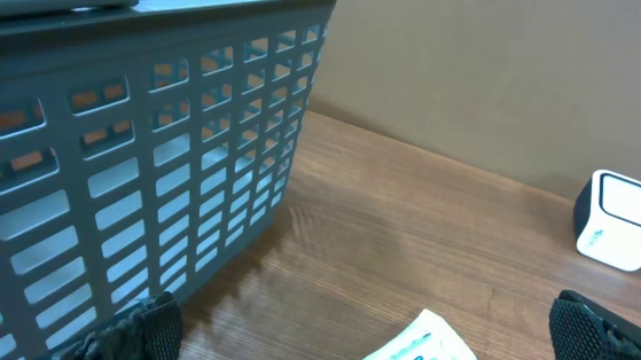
Relative to my gripper, is the basket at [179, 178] on the left or the right? Left
How far does the hand need to go straight ahead to be even with the basket, in cm? Roughly is fine. 14cm
